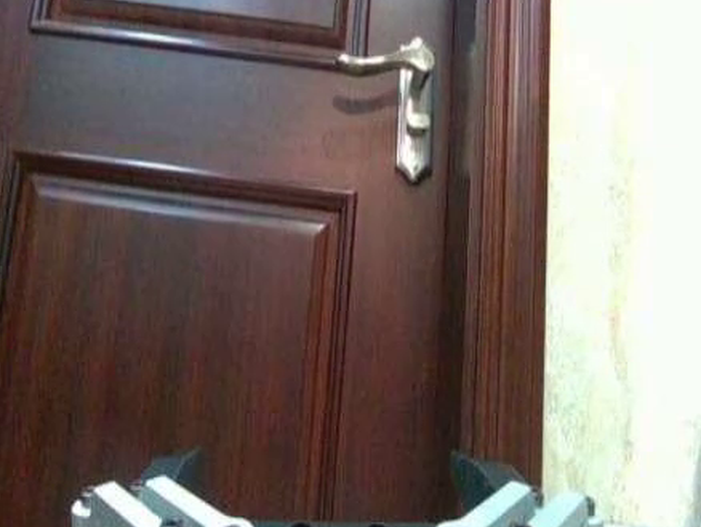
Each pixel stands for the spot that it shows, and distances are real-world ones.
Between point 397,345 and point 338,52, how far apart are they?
0.292 meters

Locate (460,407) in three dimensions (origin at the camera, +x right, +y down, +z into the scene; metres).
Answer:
(0.110, 0.110, 0.533)

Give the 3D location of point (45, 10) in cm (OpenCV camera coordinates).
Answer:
(-39.8, -24.8, 65.0)

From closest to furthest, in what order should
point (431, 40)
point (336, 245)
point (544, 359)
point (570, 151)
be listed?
point (544, 359) → point (570, 151) → point (336, 245) → point (431, 40)

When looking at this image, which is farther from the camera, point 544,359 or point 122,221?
point 122,221

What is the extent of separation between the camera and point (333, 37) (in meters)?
0.683

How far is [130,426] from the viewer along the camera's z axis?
58.0 cm

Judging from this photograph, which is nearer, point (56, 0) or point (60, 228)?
point (60, 228)

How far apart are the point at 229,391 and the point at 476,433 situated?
277mm

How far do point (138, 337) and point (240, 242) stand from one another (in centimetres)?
14.9

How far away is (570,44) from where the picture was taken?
1.977 feet

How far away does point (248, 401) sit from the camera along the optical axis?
0.598 m

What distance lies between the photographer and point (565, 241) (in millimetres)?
563

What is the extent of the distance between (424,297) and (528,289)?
136 mm

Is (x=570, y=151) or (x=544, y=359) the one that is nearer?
(x=544, y=359)

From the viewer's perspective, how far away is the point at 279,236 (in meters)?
0.633

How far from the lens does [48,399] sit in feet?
1.884

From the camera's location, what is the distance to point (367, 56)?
680mm

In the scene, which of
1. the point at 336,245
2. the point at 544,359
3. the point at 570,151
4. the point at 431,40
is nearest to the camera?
the point at 544,359

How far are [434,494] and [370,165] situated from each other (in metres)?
0.302

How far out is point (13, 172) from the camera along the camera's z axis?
2.001ft

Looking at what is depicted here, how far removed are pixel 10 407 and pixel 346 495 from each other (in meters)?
0.401

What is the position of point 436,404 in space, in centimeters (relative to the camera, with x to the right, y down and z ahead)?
(9.7, 12.2, 60.5)
